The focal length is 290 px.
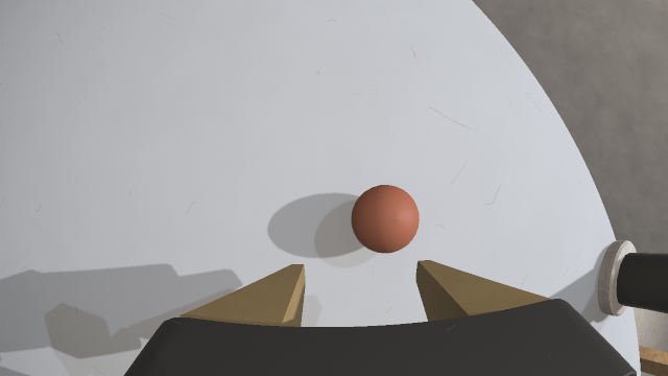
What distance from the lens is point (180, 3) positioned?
0.186m

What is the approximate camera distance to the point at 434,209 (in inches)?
7.62

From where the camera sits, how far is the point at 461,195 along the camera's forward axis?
198mm

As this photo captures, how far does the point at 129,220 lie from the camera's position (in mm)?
161

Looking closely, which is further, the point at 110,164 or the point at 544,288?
the point at 544,288

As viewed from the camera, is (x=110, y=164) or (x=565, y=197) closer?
(x=110, y=164)

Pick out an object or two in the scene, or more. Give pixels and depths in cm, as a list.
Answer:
- ball (385, 218): 14.7 cm

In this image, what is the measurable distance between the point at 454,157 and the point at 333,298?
0.131m

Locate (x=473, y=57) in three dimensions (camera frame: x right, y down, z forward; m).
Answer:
(0.123, -0.115, 0.219)

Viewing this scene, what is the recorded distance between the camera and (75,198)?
15.5cm

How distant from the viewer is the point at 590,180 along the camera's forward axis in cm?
22.8

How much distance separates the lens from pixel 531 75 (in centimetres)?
23.0

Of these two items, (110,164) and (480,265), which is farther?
(480,265)

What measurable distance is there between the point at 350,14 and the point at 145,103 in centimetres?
17.1

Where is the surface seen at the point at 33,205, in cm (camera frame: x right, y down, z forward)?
(-24.4, 1.4, 14.6)

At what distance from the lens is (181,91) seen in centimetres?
17.7

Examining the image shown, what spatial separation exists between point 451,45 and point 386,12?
63 mm

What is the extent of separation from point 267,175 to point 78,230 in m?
0.151
